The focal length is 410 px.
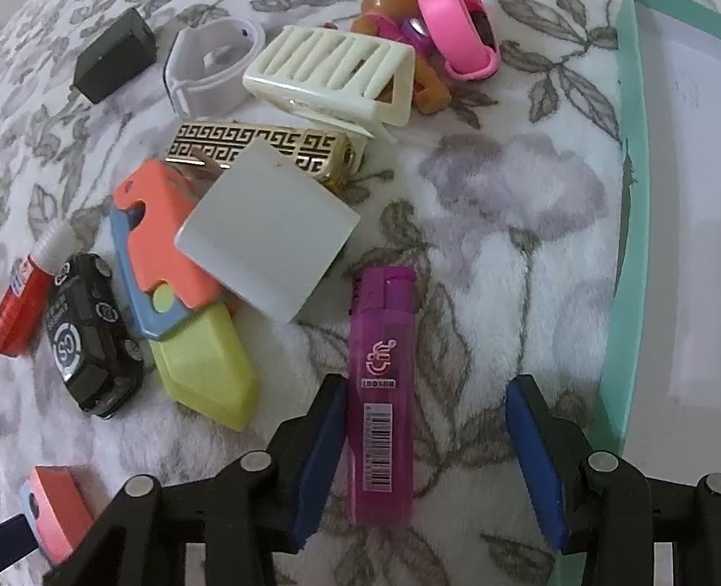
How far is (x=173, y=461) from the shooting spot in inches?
5.15

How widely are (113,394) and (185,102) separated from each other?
0.402ft

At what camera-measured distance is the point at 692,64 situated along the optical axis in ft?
0.44

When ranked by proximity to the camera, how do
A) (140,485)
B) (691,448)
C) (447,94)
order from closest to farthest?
(140,485) < (691,448) < (447,94)

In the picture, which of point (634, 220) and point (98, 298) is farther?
point (98, 298)

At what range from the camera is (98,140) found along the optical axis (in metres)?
0.19

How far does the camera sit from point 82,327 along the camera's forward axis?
12.5 cm

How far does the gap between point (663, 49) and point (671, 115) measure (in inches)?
2.00

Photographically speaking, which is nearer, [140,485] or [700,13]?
[140,485]

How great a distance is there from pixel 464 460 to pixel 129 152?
202mm

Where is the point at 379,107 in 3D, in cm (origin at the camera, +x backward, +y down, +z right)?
(-10.8, -5.2, 0.4)

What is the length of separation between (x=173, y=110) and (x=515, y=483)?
0.688 ft

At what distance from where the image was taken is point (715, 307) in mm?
107

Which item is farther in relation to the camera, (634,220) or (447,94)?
(447,94)

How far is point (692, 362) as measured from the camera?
10.4 centimetres

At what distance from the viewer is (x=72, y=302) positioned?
129 mm

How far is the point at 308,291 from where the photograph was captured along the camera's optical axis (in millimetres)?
116

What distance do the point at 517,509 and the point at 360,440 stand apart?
0.05m

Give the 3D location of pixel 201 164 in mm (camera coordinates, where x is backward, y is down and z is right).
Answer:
(-147, -49, -64)

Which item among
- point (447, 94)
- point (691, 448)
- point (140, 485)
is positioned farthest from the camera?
point (447, 94)

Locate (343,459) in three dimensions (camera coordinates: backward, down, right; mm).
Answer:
(-119, 51, -6)

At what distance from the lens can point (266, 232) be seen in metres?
0.11

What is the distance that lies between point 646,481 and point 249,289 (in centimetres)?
10.8
